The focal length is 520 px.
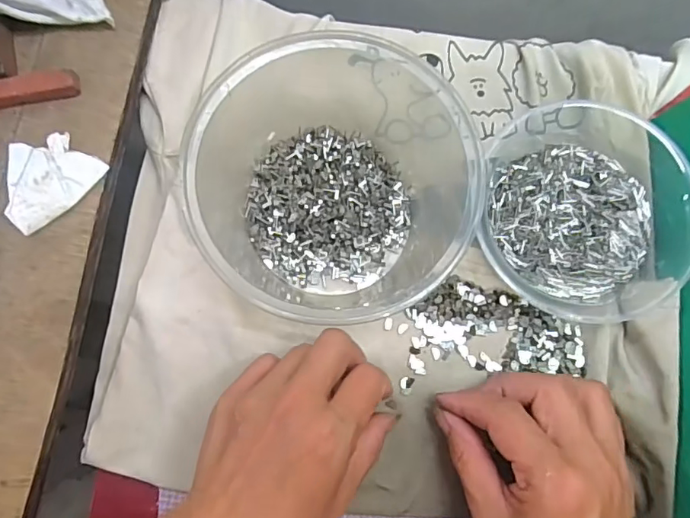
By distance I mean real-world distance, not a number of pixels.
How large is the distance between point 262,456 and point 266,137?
0.182m

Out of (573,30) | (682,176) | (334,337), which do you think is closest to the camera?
(334,337)

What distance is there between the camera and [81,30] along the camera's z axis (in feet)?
0.962

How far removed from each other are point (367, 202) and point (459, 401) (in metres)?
0.126

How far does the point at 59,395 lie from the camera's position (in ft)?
0.880

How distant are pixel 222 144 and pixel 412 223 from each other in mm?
124

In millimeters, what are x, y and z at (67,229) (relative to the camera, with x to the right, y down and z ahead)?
(-148, -16, 276)

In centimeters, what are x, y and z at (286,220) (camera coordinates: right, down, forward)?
(-3.5, -2.3, 30.8)

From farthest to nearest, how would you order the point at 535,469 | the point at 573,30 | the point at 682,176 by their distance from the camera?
the point at 573,30 > the point at 682,176 > the point at 535,469

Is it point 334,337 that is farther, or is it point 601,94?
point 601,94

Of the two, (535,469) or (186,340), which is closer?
(535,469)

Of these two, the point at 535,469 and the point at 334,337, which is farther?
the point at 334,337

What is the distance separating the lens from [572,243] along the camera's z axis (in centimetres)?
29.9

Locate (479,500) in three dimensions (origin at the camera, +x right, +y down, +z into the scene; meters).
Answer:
(0.066, 0.118, 0.254)

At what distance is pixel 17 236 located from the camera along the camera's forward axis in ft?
0.895

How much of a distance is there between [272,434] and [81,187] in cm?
16.5

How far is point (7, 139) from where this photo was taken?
0.277 meters

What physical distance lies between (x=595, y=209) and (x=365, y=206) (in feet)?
0.444

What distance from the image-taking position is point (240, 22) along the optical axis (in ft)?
1.084

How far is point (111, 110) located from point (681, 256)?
32.7cm

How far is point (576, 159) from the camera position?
0.313 m

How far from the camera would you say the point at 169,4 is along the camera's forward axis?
0.327 meters

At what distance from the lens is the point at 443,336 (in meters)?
0.305
